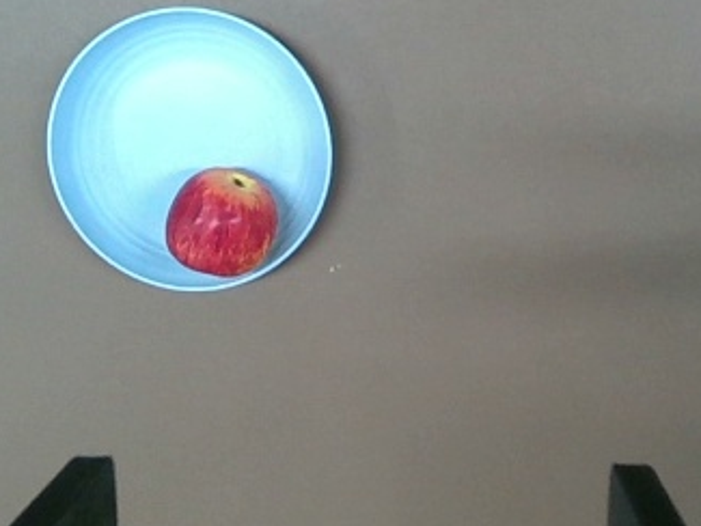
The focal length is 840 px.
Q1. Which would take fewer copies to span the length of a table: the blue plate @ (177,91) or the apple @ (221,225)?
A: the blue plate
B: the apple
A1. A

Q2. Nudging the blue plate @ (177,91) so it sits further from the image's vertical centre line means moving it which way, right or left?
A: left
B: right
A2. A

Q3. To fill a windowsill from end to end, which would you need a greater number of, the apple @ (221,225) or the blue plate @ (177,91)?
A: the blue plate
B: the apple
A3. B

